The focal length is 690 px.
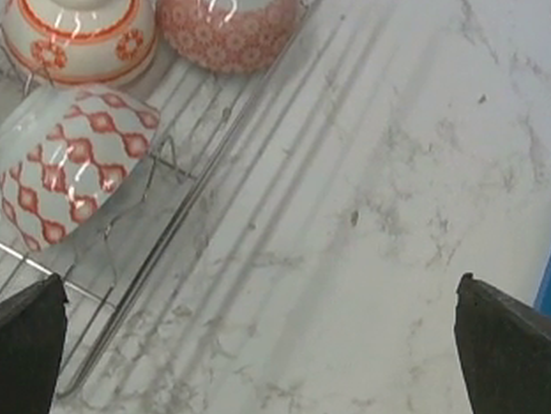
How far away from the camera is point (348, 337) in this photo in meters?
0.494

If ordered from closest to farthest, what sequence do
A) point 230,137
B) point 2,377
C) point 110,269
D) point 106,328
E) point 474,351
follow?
1. point 2,377
2. point 474,351
3. point 106,328
4. point 110,269
5. point 230,137

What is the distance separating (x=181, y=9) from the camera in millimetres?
505

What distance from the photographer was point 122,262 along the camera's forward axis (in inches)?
19.00

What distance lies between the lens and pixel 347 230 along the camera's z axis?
52.8 centimetres

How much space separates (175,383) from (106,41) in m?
0.236

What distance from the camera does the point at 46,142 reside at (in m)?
0.375

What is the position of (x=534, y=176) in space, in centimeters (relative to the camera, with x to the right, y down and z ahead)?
(21.9, -2.6, 58.6)

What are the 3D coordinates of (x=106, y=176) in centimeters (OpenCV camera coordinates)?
(-9.2, -1.7, 37.4)

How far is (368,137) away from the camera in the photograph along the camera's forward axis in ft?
1.860

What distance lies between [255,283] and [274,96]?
160 millimetres

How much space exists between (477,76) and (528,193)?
4.56 inches

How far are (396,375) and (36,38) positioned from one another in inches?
13.49

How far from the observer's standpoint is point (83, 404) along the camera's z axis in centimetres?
44.0

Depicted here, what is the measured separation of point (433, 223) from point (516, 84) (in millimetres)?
172

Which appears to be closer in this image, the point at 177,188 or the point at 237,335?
the point at 237,335

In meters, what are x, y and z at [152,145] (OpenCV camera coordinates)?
(-0.093, -0.046, 0.524)

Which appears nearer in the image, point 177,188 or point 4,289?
point 4,289

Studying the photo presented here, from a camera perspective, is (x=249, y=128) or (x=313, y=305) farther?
(x=249, y=128)

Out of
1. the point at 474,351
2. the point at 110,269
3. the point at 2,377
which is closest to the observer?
the point at 2,377

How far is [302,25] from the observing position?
1.781ft

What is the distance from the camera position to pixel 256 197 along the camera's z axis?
524 mm

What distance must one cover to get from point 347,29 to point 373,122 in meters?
0.095
